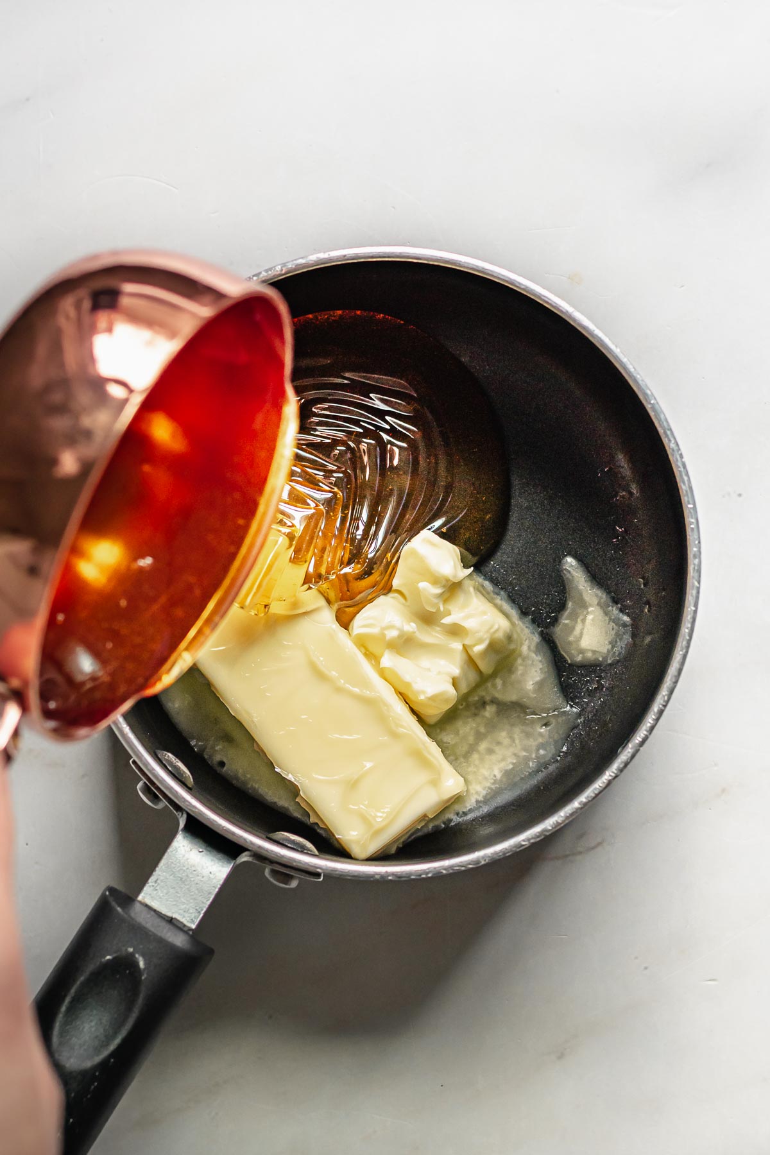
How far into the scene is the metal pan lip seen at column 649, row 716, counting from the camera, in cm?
~31 centimetres
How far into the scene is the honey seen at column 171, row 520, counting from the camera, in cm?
~29 centimetres
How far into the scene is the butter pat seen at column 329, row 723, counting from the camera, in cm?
~34 centimetres
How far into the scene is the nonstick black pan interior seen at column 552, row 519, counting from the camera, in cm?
~37 centimetres
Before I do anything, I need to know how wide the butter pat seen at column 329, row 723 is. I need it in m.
~0.04 metres
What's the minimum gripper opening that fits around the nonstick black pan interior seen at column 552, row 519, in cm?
~16 centimetres
